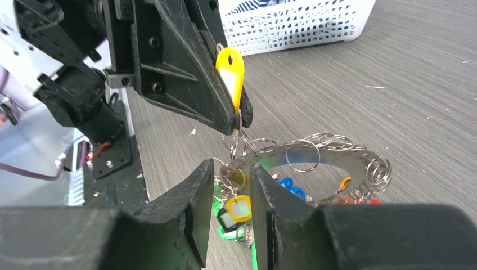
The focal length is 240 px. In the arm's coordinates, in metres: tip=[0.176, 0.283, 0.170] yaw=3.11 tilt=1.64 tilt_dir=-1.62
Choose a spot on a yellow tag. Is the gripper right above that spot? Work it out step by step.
Yellow tag: at (230, 70)
Going straight down, the gripper lands at: (270, 252)
Offset right in the image ≈ 0.014 m, ignoring height (the point only appears left of the landing spot because of the viewpoint)
Offset up in the image ≈ 0.024 m
Image right, in the arm's axes = (cos(yaw), sin(yaw)) = (cos(3.11), sin(3.11)) = (-1.000, 0.032)
Image up, in the arm's axes = (-sin(yaw), cos(yaw)) = (-0.032, -1.000)
Move = offset right × image right + offset up × image up = 0.014 × (-1.000, 0.032) + 0.024 × (-0.032, -1.000) = (-0.015, -0.024) m
New position = tip + move = (0.176, 0.283) + (-0.015, -0.024) = (0.161, 0.259) m
Distance to move = √((-0.015)² + (-0.024)²) = 0.028 m
Lined up (within 0.02 m)? 0.028 ≥ 0.02, so no
